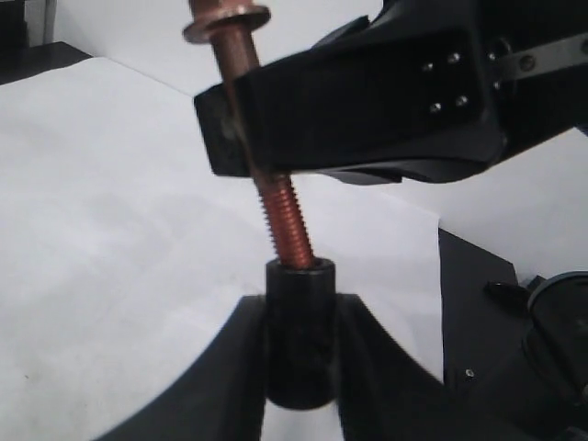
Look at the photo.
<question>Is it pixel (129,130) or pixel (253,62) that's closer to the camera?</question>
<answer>Pixel (253,62).</answer>
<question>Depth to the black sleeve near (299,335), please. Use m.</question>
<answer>0.103 m.</answer>
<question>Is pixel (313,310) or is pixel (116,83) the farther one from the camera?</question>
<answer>Pixel (116,83).</answer>
